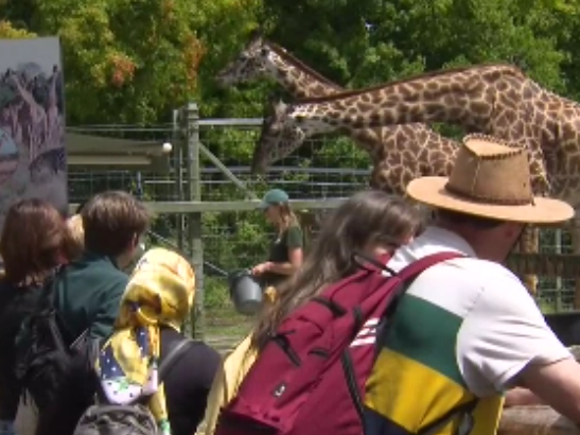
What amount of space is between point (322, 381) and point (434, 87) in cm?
720

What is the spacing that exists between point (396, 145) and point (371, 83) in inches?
622

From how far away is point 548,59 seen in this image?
2723 cm

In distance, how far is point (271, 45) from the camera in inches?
478

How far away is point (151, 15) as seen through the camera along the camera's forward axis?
83.3 feet

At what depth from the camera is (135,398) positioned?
5.01 meters

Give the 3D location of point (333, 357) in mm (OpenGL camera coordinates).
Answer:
(92, -295, -3654)

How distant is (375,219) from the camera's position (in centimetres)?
422

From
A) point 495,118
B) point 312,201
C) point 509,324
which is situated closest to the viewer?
point 509,324

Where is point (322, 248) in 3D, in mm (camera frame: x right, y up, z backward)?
(79, -76, -4174)

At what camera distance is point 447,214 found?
3.82 meters

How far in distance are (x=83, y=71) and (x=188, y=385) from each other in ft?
66.4

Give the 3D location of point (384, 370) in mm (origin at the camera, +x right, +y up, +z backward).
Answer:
(198, -321, -3623)

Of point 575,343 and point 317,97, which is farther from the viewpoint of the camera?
point 317,97

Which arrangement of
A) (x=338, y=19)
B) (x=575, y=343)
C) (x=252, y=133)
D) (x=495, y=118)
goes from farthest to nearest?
(x=338, y=19), (x=252, y=133), (x=495, y=118), (x=575, y=343)

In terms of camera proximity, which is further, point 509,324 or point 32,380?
point 32,380

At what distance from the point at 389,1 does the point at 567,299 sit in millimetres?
14320

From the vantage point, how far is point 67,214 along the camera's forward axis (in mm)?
7224

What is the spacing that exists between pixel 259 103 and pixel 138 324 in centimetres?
2196

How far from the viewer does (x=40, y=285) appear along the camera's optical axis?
5958mm

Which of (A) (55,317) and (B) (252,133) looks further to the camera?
(B) (252,133)

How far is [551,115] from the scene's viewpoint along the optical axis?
1110 cm

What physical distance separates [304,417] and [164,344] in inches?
64.2
